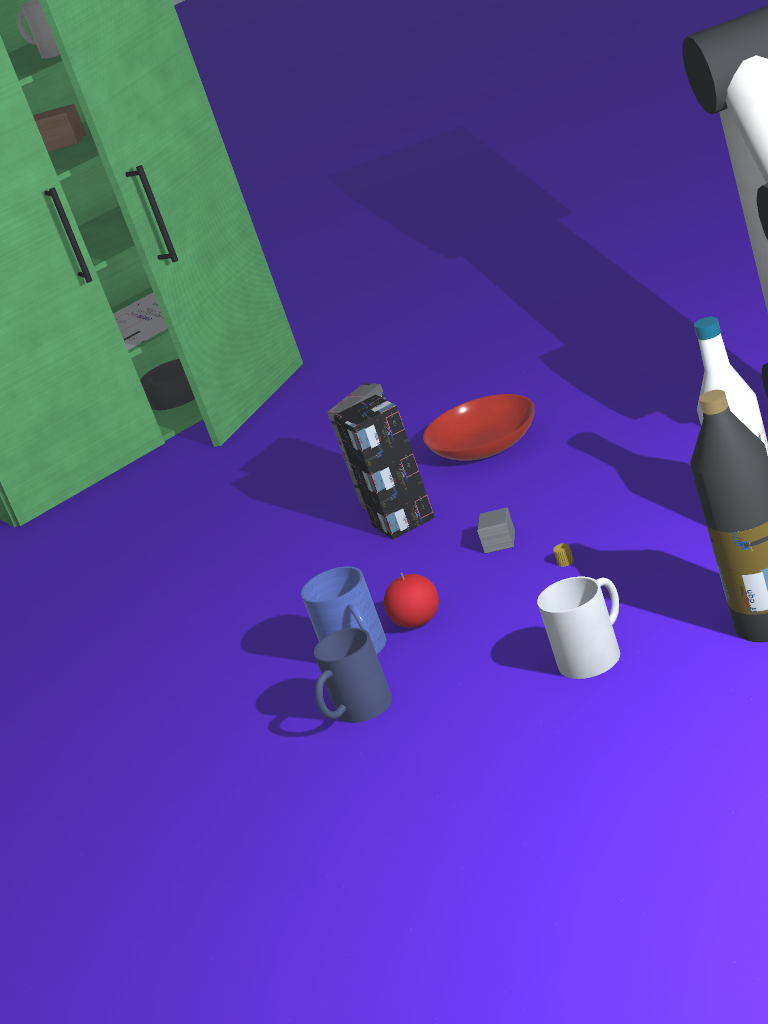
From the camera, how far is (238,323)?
133.16 inches

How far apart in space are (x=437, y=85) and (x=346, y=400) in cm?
228.7

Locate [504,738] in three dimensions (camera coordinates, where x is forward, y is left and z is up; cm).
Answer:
(229.2, -14.3, -26.9)

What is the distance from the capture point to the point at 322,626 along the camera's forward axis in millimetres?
2531

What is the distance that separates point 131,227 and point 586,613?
3.988 feet

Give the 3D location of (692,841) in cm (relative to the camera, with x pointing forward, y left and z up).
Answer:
(202.0, -32.2, -34.4)

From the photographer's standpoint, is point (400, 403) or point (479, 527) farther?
point (400, 403)

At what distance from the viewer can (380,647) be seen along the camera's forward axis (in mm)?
2559

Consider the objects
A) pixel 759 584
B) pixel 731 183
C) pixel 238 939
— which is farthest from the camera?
pixel 731 183

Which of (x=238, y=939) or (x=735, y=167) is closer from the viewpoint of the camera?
(x=238, y=939)

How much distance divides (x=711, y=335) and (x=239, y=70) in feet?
12.140

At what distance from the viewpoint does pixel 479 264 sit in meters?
3.724

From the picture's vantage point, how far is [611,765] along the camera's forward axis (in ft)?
7.151

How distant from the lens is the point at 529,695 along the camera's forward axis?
2356 mm

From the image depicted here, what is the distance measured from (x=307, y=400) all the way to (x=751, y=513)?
4.314 ft

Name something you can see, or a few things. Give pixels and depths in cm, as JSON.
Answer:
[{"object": "box", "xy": [384, 466], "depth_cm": 278.6}, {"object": "block", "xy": [496, 530], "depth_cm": 268.4}]

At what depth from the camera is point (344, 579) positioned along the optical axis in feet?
8.474

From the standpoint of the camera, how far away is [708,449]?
2.205m
